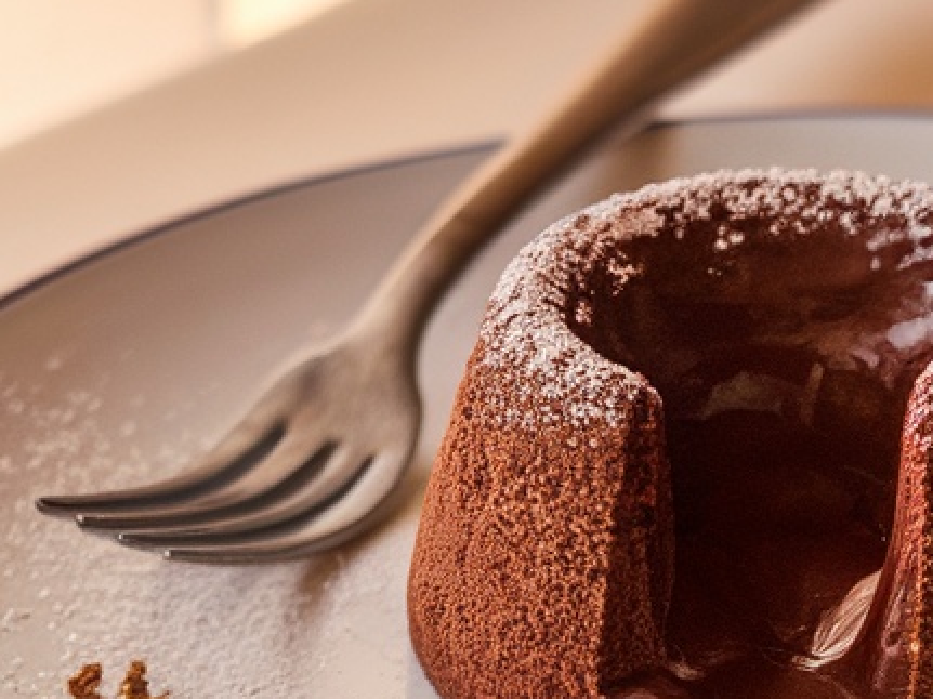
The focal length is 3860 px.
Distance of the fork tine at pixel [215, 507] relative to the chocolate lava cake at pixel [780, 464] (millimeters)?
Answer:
61 millimeters
